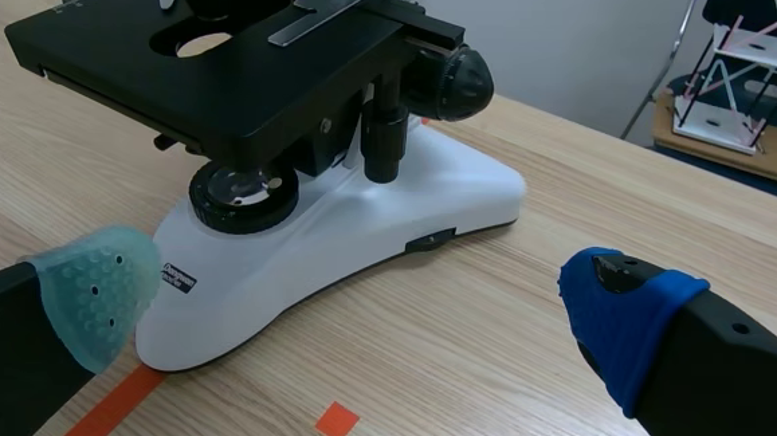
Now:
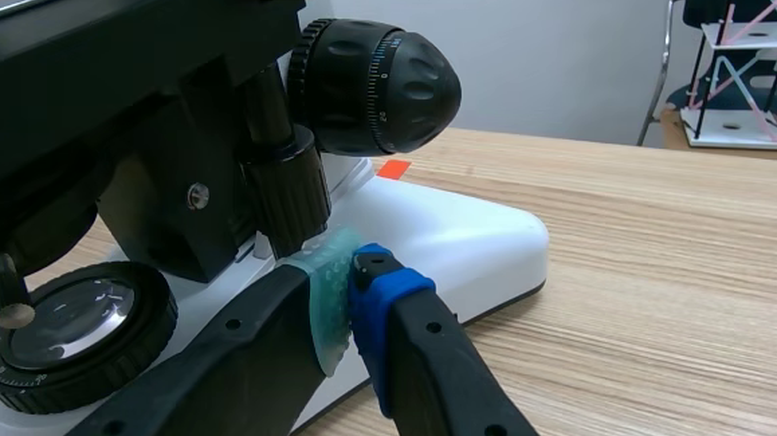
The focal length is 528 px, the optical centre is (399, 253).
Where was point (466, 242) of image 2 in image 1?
[472, 183]
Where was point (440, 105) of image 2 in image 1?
[479, 100]
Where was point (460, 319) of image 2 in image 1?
[457, 232]
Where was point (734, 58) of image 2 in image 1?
[730, 63]
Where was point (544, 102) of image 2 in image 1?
[560, 58]
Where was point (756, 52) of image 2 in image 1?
[750, 63]
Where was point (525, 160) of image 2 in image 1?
[525, 127]
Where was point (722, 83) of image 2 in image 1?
[714, 83]
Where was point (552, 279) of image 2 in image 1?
[521, 219]
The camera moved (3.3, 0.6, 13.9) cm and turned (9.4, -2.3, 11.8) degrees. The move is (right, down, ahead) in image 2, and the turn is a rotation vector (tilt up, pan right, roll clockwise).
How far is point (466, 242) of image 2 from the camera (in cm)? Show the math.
In image 1: (472, 183)
Lens distortion: small
Corrected for the turn = (472, 183) rotated by (-9.4, 2.3, -11.8) degrees = (486, 254)
Shift in x = 486 − 466 = 20 px
Pixels from centre = 486 − 399 = 87 px
Depth = (focal length × move right − pixels from centre × move ahead) / shift = (528 × 3.3 − 87 × 13.9) / 20 = (1742.4 − 1209.3) / 20 = 533.1 / 20 = 26.7 cm
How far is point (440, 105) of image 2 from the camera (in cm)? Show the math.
In image 1: (479, 100)
Lens distortion: small
Corrected for the turn = (479, 100) rotated by (-9.4, 2.3, -11.8) degrees = (474, 175)
Shift in y = 175 − 105 = 70 px
Pixels from centre = 175 − 253 = -78 px
Depth = (focal length × move down − pixels from centre × move ahead) / shift = (528 × 0.6 − (-78) × 13.9) / 70 = (316.8 − (-1084.2)) / 70 = 1401 / 70 = 20.0 cm
